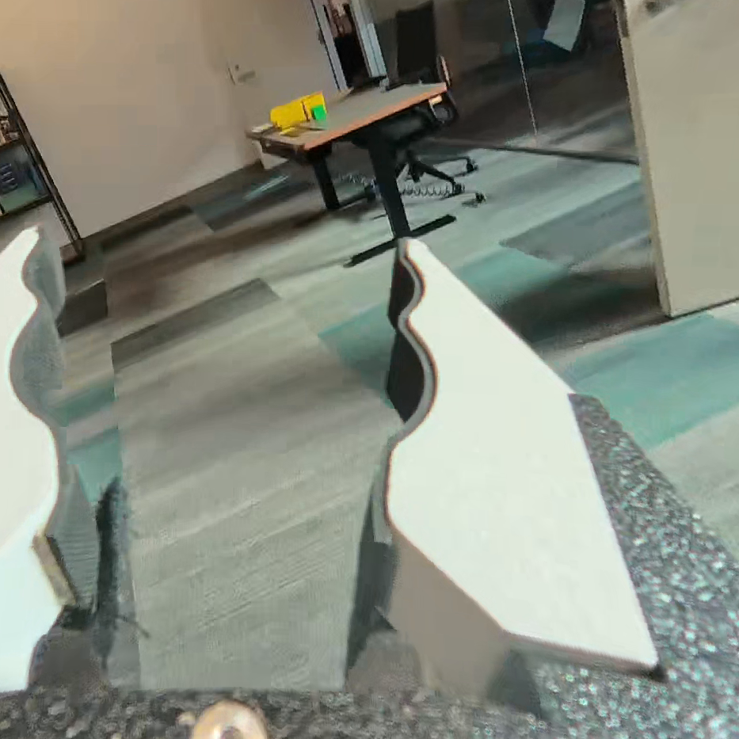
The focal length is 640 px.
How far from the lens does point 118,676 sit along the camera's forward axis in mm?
1492

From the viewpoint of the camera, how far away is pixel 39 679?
5.6cm

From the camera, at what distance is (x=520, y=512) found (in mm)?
81

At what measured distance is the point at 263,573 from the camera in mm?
1677

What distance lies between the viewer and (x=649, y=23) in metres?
1.748

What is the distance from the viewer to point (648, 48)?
5.831ft

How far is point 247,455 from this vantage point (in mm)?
2121
